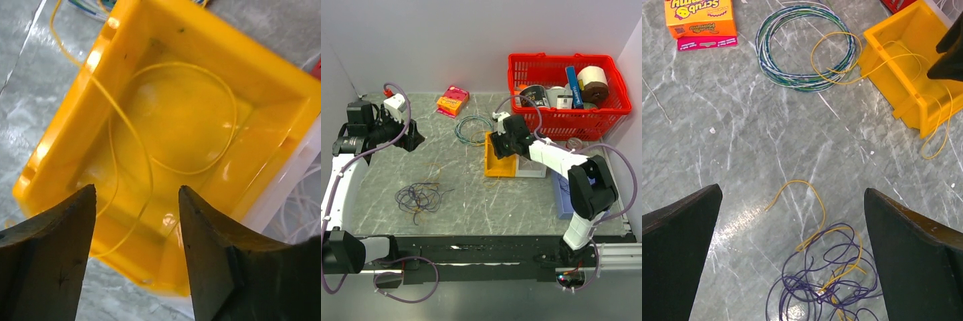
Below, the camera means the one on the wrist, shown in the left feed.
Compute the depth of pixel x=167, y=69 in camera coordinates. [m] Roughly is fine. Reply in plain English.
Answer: Roughly 0.21 m.
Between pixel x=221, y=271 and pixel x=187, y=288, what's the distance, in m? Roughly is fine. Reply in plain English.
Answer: Approximately 0.10 m.
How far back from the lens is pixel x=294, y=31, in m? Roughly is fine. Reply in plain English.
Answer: I'd estimate 0.21 m.
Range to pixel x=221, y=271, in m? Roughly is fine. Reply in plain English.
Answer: I'd say 0.07 m.
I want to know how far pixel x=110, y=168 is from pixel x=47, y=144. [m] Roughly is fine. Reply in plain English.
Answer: It's about 0.08 m.
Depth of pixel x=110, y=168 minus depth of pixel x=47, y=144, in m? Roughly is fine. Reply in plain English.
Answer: Something like 0.08 m.
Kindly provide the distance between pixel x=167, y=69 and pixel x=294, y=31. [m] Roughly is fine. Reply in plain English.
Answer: 0.10 m
